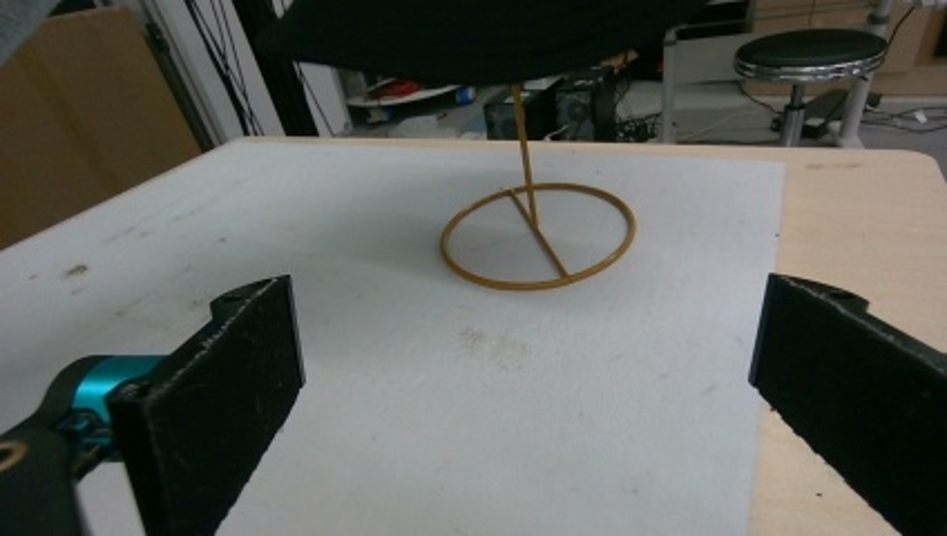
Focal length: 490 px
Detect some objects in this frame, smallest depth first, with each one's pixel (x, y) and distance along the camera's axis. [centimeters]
black round stool: [802, 56]; 112.8 cm
cardboard box: [88, 112]; 172.0 cm

